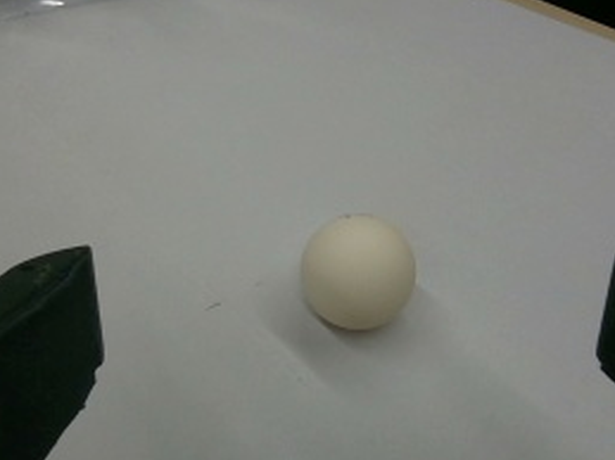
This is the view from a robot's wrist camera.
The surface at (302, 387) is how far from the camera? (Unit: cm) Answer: around 16.5 cm
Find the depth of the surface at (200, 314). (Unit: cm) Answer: around 18.2 cm
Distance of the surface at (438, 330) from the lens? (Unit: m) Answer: around 0.186 m
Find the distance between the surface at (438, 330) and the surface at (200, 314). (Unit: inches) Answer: around 3.4 in
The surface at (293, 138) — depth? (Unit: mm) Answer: around 263 mm
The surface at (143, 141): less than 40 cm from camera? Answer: yes
